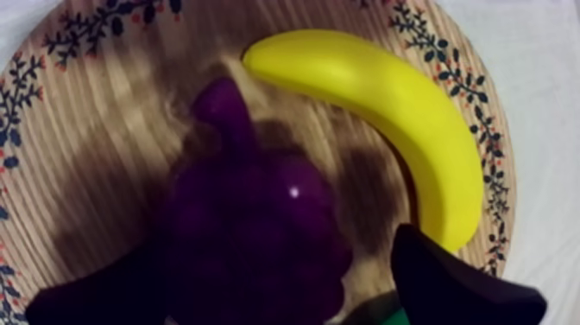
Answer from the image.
### Guess how far the round wooden board seen at (104, 94) is from the lens. (Unit: mm)
around 113 millimetres

### Depth to the spot at (403, 201), please. (Unit: mm)
around 164 millimetres

### Compare the depth of the spot at (551, 41) and the yellow banana seen at (389, 112); which is closer to the camera?
the yellow banana seen at (389, 112)

### what is distance of the spot at (356, 220) to the camera
(Unit: mm)
around 157 millimetres

### Is the spot at (365, 184) farther from the camera than the spot at (213, 69)?
yes

### distance camera the spot at (292, 115)
(Unit: mm)
around 141 millimetres

### What's the camera depth reading for the spot at (243, 276) in mm?
around 99 millimetres

